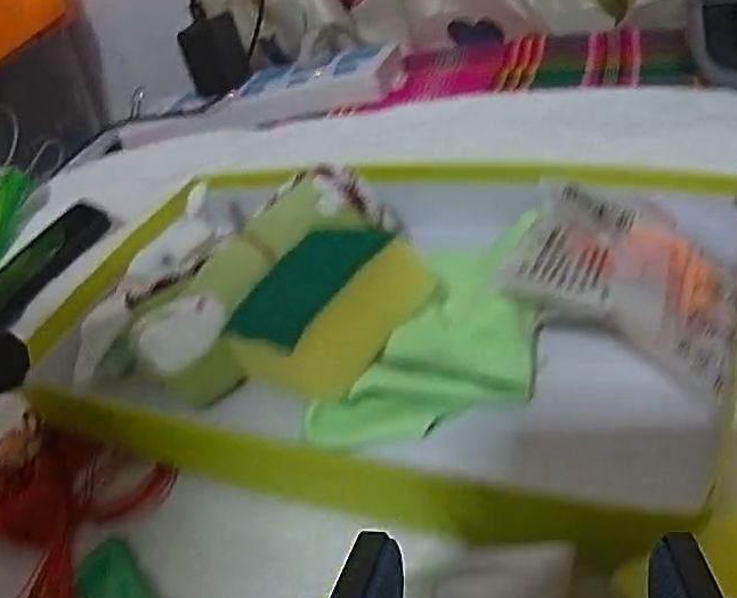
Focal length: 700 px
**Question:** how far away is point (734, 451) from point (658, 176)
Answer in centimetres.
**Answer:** Approximately 11.1 cm

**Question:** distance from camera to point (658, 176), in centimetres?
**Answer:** Approximately 24.2 cm

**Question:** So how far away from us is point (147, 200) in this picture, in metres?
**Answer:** Approximately 0.457 m

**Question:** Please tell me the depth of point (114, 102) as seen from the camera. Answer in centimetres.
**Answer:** Approximately 73.7 cm

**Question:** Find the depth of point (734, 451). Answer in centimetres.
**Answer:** Approximately 17.7 cm

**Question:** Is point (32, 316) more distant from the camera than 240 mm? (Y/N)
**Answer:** Y

